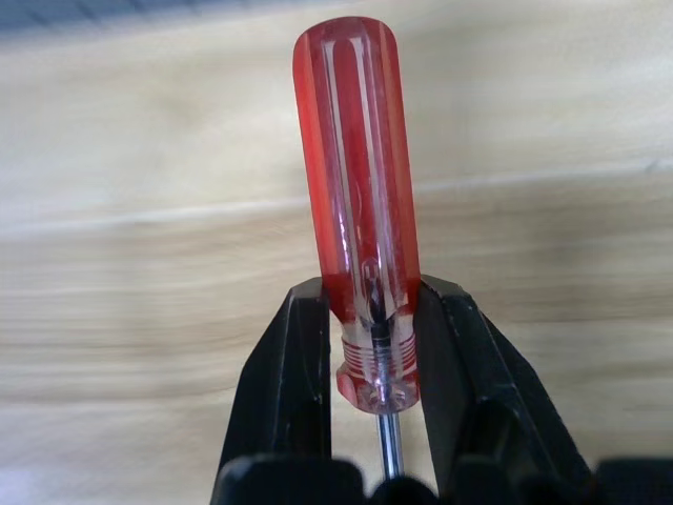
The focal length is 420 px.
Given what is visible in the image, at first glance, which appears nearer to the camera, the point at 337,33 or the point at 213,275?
the point at 337,33

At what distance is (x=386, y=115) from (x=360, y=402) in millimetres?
69

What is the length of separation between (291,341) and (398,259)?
1.30 inches

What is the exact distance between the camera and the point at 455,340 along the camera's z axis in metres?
0.071

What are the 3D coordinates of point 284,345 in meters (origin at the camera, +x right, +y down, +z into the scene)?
(-0.009, 0.016, 0.073)

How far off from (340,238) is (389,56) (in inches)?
1.61

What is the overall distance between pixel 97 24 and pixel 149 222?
4.56 inches

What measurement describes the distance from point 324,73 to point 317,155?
17 mm

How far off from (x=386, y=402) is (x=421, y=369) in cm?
1.5

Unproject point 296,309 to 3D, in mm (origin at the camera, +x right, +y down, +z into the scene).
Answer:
(-8, 11, 81)

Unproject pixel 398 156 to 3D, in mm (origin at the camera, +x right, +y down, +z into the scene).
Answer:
(13, -21, 91)

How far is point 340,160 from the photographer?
0.294 feet

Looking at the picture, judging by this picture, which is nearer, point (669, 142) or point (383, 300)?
point (383, 300)

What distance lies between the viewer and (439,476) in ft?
0.253

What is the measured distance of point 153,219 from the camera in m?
0.199

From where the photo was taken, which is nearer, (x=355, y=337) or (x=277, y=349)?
(x=277, y=349)

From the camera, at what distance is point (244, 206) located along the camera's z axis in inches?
7.55

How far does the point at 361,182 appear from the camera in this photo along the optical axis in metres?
0.089

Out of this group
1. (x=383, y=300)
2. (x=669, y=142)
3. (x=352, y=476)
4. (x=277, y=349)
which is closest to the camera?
(x=352, y=476)

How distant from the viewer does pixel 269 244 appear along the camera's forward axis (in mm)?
186

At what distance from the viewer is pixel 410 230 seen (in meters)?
0.095

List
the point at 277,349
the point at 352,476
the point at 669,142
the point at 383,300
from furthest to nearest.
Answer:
the point at 669,142, the point at 383,300, the point at 277,349, the point at 352,476

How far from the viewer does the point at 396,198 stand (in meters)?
0.091
